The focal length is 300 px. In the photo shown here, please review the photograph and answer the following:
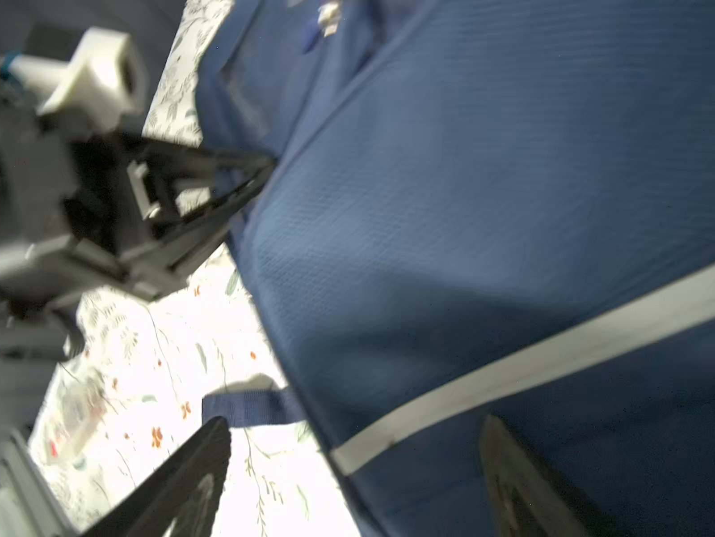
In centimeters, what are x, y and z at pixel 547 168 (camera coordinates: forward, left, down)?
(8.8, -5.6, -2.8)

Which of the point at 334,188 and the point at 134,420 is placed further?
the point at 134,420

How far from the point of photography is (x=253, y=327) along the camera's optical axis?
26.4 cm

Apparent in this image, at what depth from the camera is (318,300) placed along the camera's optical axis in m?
0.12

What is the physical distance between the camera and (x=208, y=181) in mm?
185

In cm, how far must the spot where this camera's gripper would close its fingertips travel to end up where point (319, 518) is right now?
15.4

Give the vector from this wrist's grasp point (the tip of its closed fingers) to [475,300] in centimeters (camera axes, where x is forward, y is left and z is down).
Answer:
(0.6, -4.0, -3.8)

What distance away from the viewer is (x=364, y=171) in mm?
110

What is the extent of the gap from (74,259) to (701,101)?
206 millimetres

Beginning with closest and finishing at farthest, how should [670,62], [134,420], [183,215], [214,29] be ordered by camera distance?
[670,62] → [183,215] → [134,420] → [214,29]

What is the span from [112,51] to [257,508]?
29.4 centimetres

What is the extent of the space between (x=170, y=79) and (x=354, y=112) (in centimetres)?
46.4

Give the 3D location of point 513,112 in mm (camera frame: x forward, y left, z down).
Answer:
(91, -48, -45)

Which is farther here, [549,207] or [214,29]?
[214,29]

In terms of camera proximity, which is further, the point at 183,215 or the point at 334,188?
the point at 183,215

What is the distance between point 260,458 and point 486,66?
26.7cm

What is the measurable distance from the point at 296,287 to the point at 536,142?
0.10 m

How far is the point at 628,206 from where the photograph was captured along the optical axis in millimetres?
82

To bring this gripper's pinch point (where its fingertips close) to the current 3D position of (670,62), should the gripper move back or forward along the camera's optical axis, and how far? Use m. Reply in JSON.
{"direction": "back", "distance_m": 0.019}

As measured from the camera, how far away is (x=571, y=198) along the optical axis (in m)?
0.09

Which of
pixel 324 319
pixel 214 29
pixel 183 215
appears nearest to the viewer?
pixel 324 319

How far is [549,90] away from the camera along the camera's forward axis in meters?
0.09

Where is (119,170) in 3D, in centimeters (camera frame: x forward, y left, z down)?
(14.5, 11.5, -4.4)

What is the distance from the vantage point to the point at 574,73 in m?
0.09

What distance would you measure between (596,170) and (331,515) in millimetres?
228

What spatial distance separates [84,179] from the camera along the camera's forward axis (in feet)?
0.42

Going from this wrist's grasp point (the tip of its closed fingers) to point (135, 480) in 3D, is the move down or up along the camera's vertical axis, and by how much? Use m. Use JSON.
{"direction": "down", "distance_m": 0.142}
